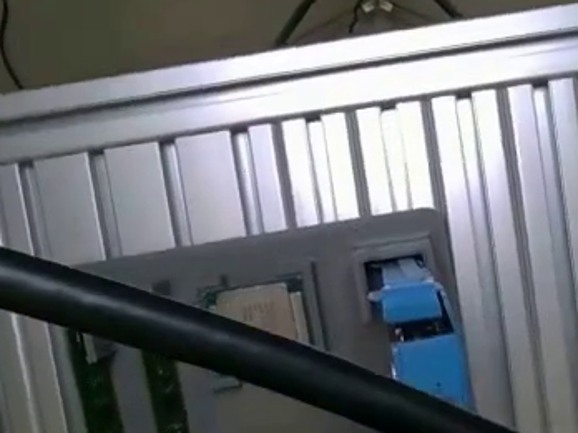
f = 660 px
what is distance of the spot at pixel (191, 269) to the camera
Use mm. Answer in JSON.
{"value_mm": 353}
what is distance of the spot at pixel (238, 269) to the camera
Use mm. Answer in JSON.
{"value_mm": 347}
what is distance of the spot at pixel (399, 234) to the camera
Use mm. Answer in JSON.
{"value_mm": 333}
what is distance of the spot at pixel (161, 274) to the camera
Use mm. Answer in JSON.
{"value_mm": 354}
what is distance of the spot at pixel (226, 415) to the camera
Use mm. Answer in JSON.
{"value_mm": 354}
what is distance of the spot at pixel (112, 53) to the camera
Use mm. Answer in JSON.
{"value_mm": 1255}
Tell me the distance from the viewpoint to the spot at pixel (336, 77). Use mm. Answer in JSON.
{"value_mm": 350}
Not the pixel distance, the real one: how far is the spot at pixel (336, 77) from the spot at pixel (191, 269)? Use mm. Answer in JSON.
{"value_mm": 127}
